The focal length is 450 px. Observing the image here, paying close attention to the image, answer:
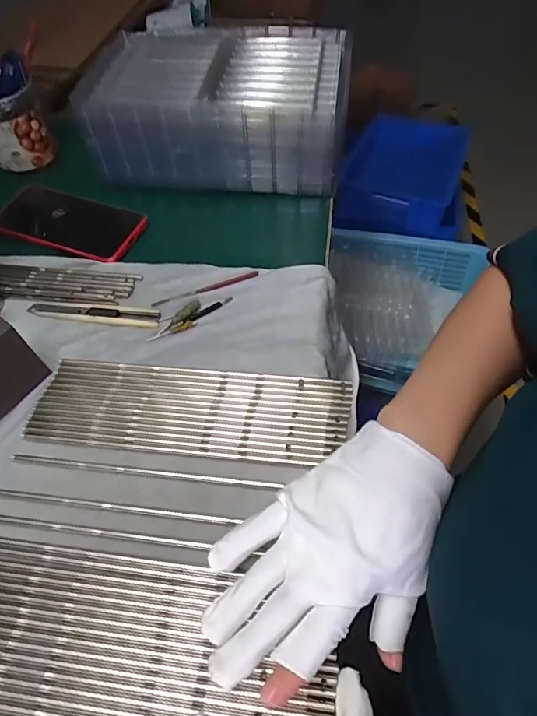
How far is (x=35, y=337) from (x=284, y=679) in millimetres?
335

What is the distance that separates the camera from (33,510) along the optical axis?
1.069 feet

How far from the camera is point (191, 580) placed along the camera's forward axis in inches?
11.59

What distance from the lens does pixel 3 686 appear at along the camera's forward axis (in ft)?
0.875

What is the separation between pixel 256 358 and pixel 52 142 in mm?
389

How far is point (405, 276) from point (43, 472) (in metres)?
0.691

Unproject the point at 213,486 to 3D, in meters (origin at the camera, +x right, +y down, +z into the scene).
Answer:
(-0.040, 0.094, 0.330)

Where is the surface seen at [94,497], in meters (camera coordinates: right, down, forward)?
(-0.127, 0.102, 0.329)

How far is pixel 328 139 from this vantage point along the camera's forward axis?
1.476 ft

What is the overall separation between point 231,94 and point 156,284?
0.666 ft

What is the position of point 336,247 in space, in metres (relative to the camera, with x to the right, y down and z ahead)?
(0.129, -0.211, 0.857)

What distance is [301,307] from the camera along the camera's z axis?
0.417 m

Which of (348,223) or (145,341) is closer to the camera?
(145,341)

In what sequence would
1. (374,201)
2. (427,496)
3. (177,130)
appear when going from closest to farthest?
(427,496) < (177,130) < (374,201)

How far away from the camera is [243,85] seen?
45.8 centimetres

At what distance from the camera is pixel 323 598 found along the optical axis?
0.849 ft

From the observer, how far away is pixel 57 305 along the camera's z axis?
16.79 inches

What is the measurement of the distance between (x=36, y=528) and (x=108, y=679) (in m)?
0.111

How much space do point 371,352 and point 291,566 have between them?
46.2cm

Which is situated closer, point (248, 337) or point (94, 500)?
point (94, 500)

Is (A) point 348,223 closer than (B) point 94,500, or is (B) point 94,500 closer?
(B) point 94,500

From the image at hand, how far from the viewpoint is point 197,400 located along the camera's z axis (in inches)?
14.56

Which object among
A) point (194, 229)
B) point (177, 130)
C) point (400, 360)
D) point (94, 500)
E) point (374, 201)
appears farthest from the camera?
point (374, 201)
